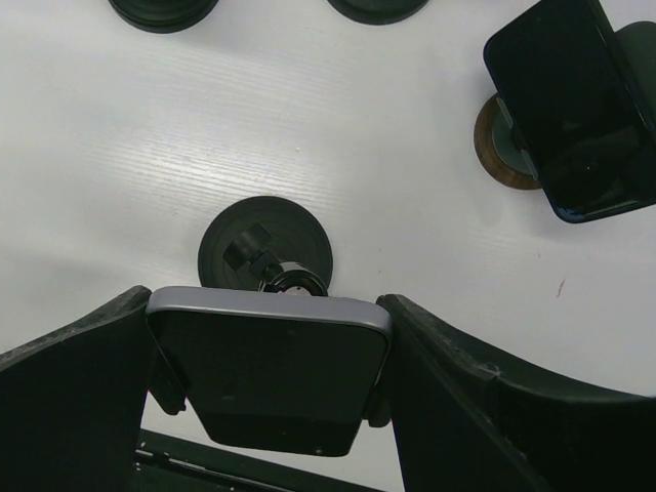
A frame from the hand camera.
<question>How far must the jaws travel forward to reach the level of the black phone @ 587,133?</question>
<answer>about 16.2 cm</answer>
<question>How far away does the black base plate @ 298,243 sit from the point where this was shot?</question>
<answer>about 38.2 cm</answer>
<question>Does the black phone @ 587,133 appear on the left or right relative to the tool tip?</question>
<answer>right</answer>
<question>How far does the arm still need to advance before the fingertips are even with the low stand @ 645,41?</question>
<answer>about 18.1 cm</answer>
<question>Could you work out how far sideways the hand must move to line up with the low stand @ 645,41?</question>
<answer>right 22.4 cm</answer>
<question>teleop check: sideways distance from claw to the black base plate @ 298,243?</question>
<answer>right 2.2 cm</answer>
